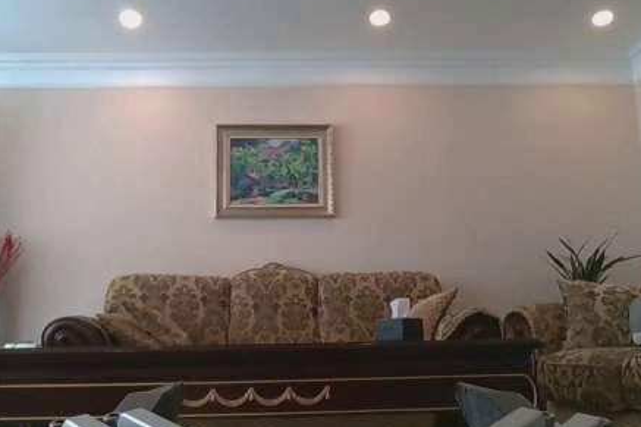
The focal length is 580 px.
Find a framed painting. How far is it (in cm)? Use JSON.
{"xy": [273, 169], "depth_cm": 389.1}
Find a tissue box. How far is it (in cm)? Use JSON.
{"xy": [407, 327], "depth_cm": 200.1}
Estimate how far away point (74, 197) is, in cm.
381.8
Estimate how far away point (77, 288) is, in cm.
372.7
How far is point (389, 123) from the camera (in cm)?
397.1
